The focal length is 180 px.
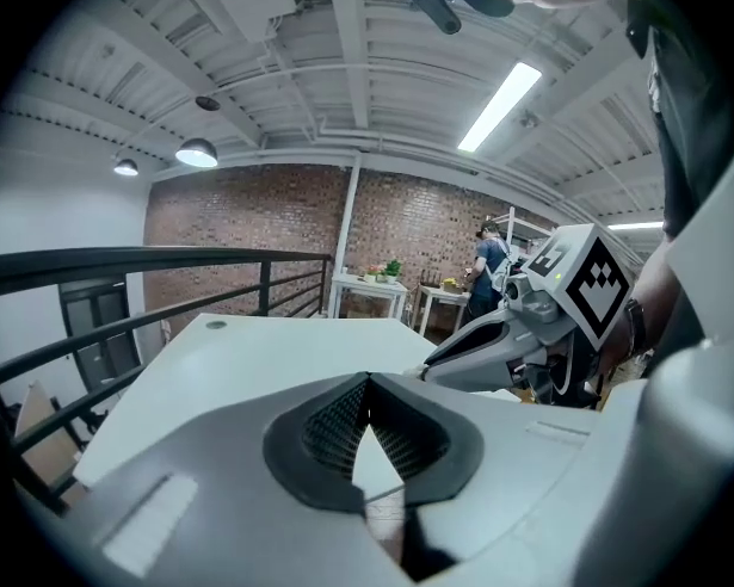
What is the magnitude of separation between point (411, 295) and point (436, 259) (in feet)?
2.237

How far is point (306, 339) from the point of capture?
0.533 meters

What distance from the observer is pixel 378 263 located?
8.864ft

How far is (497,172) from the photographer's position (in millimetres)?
1997

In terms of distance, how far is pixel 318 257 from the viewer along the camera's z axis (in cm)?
213.9

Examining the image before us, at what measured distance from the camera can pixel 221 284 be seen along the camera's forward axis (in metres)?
2.903

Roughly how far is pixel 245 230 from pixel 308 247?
1.246 metres

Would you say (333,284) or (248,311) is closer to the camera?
(333,284)

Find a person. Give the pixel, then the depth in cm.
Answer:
(487, 257), 150.8 cm

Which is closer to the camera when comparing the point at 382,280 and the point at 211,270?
the point at 382,280

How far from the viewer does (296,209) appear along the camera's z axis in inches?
102.66

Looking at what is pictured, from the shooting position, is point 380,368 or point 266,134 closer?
point 380,368

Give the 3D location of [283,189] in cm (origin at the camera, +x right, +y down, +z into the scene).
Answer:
(-137.1, -169.5, 255.4)

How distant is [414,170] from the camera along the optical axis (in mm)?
2401

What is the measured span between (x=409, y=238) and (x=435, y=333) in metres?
1.544

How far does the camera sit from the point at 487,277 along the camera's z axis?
152.0 cm

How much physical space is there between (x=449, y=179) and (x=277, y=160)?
2845mm

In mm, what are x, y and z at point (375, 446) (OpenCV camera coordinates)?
(12, 240, 236)
